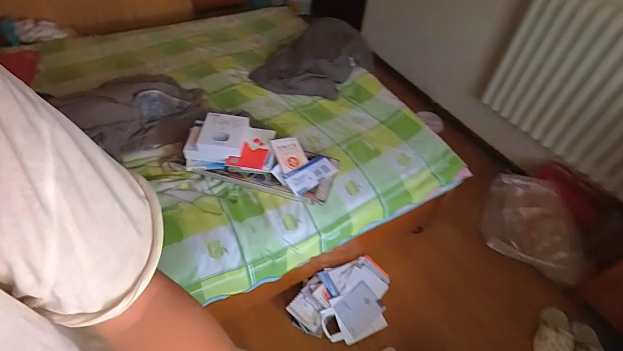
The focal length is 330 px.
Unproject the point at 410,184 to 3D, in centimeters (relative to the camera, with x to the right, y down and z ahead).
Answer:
(42.0, 3.8, 139.1)

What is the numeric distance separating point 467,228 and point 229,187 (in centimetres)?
121.4

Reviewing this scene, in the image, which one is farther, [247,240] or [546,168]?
[546,168]

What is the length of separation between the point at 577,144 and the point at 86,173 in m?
1.973

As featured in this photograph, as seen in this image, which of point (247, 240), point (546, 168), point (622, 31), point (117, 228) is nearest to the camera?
point (117, 228)

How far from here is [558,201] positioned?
1.584m

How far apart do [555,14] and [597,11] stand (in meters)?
0.213

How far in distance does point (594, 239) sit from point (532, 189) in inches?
13.03

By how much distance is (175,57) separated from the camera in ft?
5.767

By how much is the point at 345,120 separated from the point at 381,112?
0.184 meters

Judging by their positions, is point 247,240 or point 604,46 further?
point 604,46

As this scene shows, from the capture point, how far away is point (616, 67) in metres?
1.371

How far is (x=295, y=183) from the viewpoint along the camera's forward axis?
1235 mm

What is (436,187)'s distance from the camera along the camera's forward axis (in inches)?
55.05

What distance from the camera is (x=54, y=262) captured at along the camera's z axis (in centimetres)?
22.6

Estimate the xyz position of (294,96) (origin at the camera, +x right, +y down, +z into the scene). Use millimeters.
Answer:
(-87, -399, 1650)

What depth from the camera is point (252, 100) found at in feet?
5.140

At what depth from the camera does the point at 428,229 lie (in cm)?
171.6

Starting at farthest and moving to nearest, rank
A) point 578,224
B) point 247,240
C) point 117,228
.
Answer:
point 578,224, point 247,240, point 117,228

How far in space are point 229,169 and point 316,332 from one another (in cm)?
72.7

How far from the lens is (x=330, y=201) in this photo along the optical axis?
1.275 metres

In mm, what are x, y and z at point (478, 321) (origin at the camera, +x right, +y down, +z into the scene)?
(743, 651, 1468)

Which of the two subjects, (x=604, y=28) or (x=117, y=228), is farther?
(x=604, y=28)
